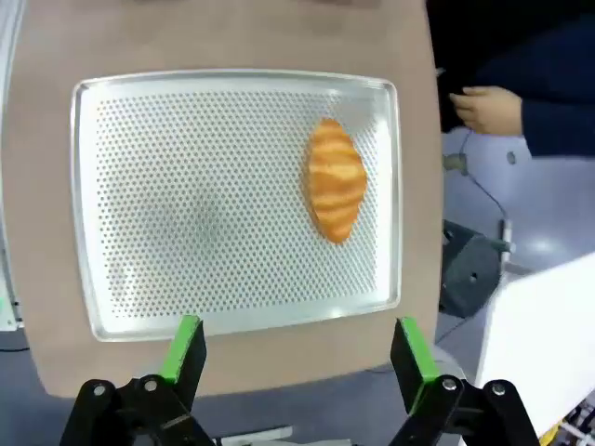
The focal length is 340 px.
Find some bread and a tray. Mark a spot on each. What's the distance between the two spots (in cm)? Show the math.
Bread: at (336, 178), depth ≈ 36.3 cm
Tray: at (187, 187), depth ≈ 36.4 cm
Gap in the image plane ≈ 16.6 cm
Depth gap = 36.4 − 36.3 = 0.1 cm
Total distance = √(gap in the image plane² + depth gap²) = √(16.6² + 0.1²) = 16.6 cm
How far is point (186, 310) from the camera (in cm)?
37.9
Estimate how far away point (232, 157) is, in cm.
37.5
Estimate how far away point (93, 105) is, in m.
0.320
